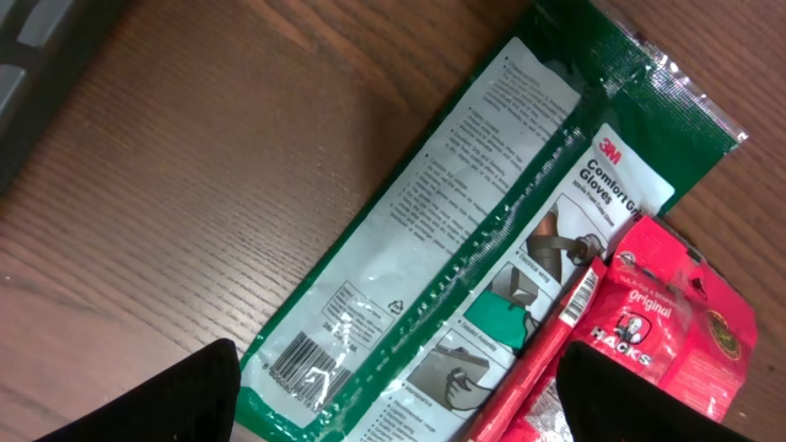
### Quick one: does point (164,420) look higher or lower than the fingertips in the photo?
lower

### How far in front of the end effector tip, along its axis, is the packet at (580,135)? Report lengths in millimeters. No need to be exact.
144

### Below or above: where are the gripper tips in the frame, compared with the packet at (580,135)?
below

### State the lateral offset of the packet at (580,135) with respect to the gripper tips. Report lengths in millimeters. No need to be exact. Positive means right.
100

